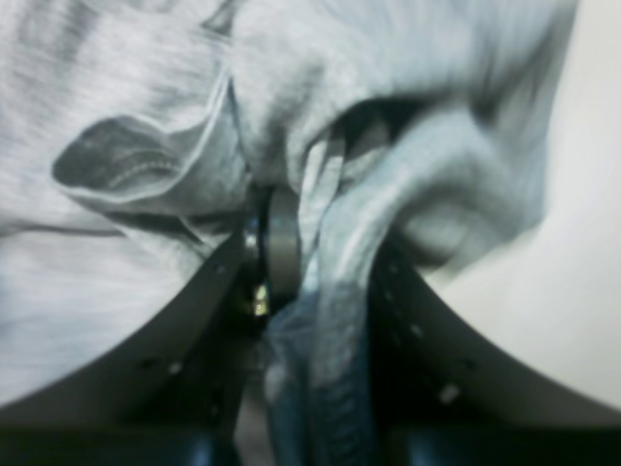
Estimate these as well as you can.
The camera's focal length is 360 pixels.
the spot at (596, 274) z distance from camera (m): 0.141
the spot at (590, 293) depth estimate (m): 0.141
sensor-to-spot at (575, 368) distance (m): 0.141
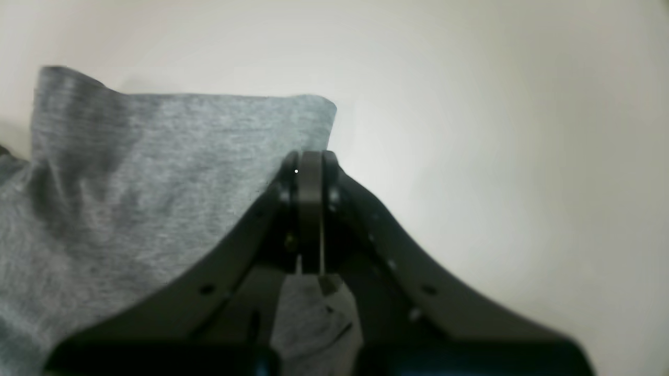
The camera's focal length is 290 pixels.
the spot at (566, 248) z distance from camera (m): 0.164
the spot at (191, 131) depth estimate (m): 0.153
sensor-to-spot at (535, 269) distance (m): 0.162
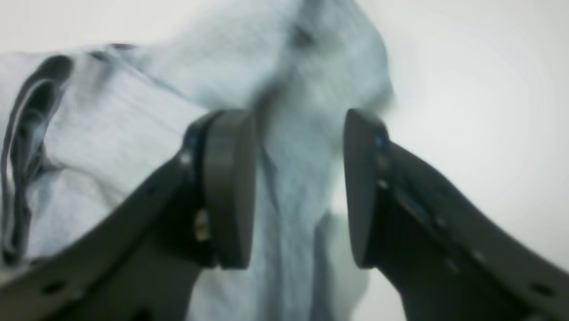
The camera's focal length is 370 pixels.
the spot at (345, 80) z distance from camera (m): 0.199
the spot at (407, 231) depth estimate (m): 0.075
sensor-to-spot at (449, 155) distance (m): 0.170
